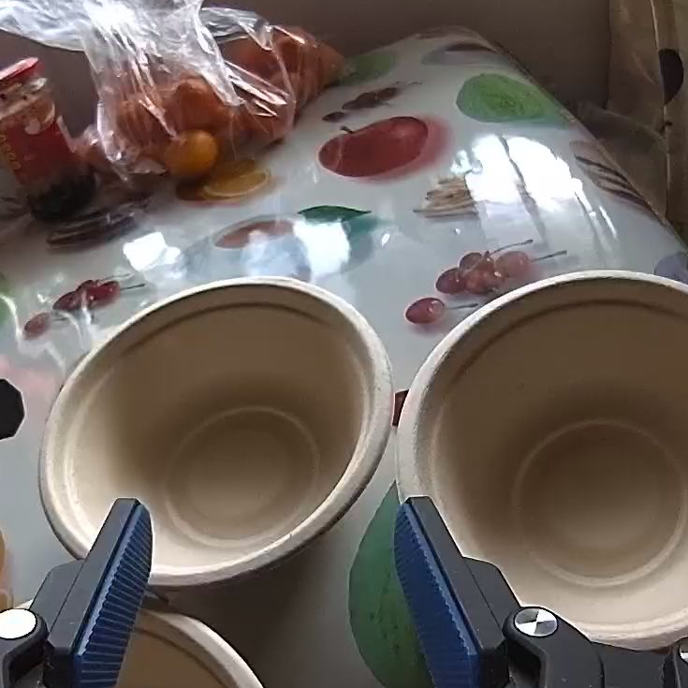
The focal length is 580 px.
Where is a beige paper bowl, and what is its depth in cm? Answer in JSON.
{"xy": [235, 407], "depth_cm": 24.9}
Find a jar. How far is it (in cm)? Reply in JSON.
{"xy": [12, 103], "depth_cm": 38.8}
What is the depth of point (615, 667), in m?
0.07
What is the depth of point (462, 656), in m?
0.07
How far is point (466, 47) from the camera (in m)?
0.46
